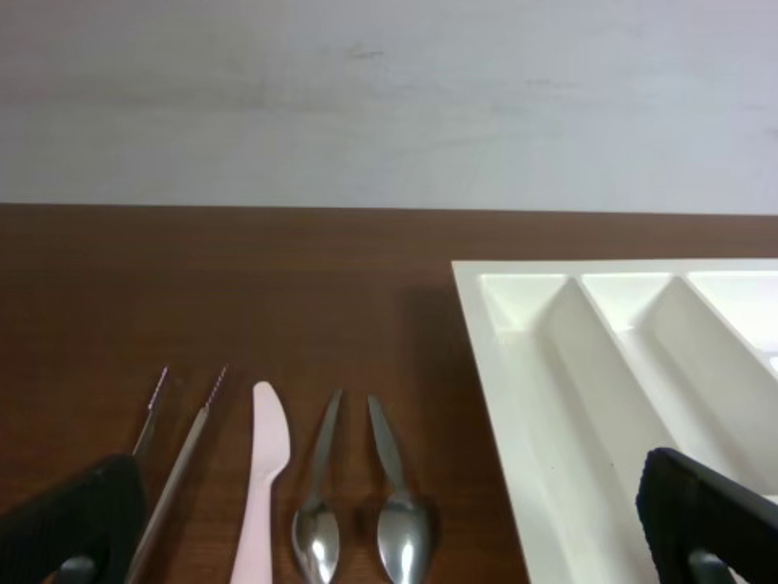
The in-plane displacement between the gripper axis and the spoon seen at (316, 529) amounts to 3.9 cm to the left and 14.9 cm down.
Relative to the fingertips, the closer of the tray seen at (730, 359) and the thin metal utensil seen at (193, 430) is the thin metal utensil.
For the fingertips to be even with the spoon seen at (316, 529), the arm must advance 11.2 cm.
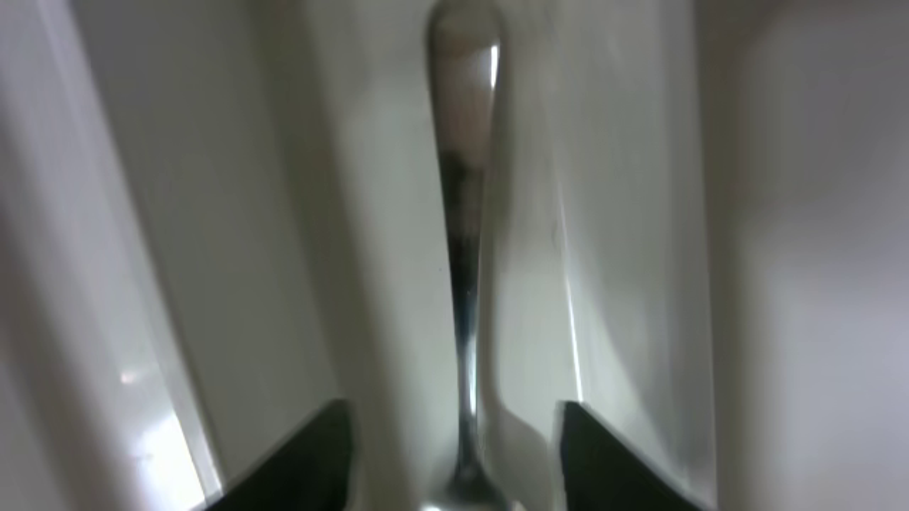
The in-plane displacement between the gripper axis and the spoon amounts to 0.4 cm to the right and 7.3 cm up.
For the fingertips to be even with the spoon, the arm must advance 5.7 cm.
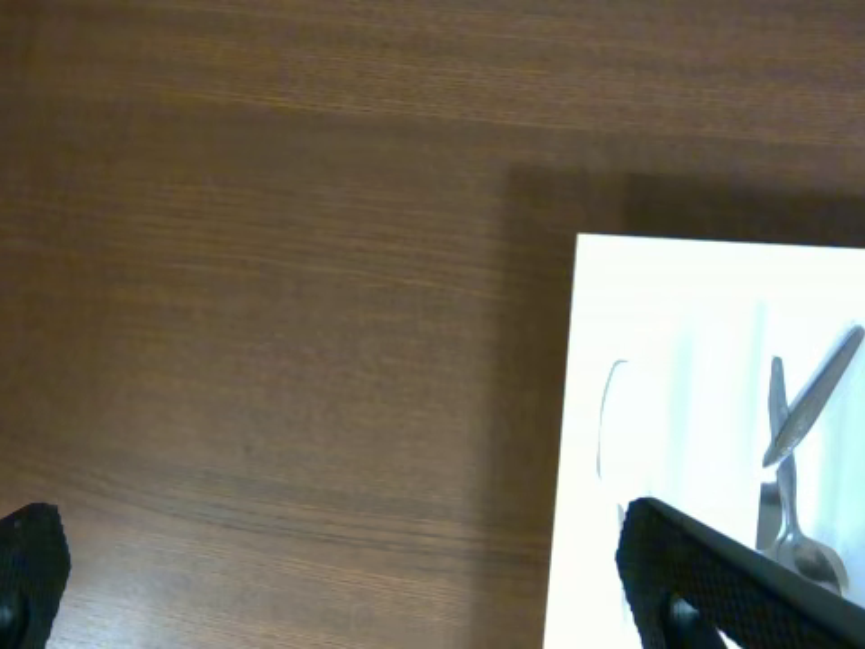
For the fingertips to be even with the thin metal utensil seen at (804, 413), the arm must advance 20.0 cm.
